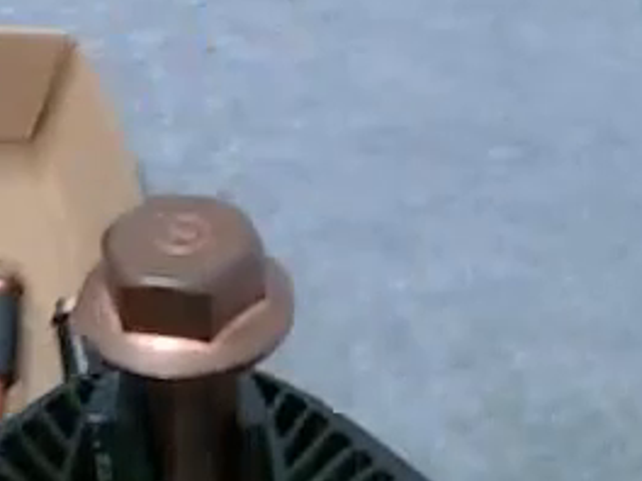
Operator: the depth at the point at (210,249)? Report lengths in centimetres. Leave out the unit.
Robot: 11.2
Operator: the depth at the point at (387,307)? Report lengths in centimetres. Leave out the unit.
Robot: 52.9
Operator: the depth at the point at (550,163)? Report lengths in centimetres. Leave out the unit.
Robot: 64.0
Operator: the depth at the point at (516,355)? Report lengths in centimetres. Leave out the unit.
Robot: 53.8
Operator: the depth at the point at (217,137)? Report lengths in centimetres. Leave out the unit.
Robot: 56.4
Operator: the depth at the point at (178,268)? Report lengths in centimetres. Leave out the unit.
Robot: 10.9
